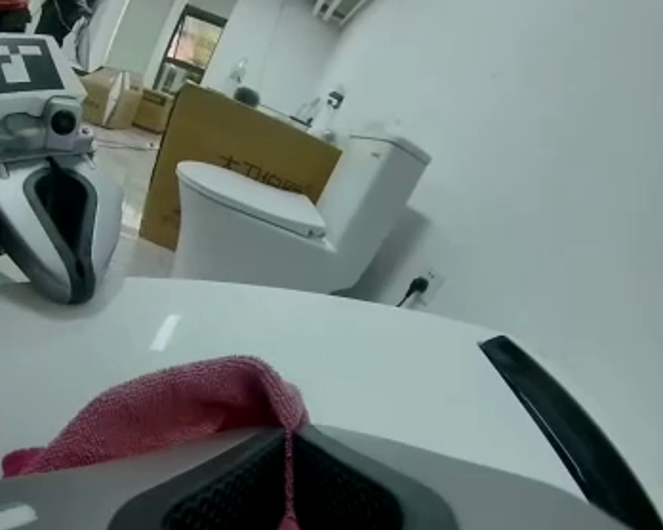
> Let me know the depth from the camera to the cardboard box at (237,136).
0.985 m
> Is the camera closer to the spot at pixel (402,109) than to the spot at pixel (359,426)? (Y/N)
N
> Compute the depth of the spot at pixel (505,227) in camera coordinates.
0.585 m
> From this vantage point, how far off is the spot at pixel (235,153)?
1.010 m
